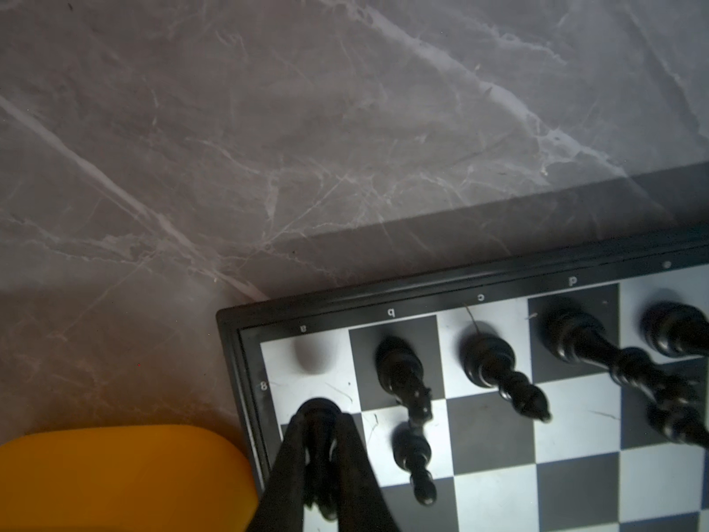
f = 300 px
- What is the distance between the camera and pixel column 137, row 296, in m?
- 0.129 metres
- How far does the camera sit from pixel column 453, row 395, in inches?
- 5.1 inches
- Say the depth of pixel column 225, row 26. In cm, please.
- 11.3 centimetres
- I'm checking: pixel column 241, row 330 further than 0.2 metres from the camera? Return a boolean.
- false
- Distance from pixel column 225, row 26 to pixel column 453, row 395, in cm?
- 16.9 centimetres
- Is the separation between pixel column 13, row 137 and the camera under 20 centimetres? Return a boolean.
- true
